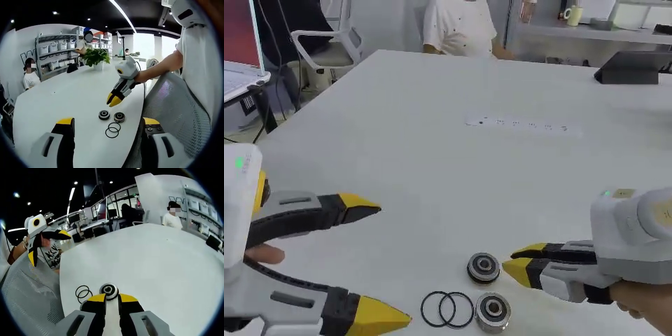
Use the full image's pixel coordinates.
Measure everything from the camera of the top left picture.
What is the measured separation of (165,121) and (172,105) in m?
0.054

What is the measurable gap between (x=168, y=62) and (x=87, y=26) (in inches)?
174.02

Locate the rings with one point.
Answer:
[112, 130]

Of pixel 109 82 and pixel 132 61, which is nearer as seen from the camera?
pixel 132 61

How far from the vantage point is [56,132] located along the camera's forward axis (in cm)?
5.5

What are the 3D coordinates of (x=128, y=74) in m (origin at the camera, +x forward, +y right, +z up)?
(0.257, 0.063, 0.039)

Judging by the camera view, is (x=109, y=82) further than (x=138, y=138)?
Yes

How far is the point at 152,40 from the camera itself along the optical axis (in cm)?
409.6

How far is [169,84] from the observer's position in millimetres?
221

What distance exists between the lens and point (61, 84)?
0.607 meters

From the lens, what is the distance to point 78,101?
374 millimetres

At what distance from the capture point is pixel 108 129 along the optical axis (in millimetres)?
227

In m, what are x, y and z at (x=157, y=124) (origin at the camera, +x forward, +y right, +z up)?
(0.078, 0.066, -0.055)

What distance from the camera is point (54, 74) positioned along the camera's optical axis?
1.957 meters

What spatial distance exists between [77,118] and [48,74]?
2.405m

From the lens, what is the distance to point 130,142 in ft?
0.562

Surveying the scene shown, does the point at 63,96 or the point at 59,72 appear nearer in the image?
the point at 63,96

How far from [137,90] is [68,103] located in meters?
0.426
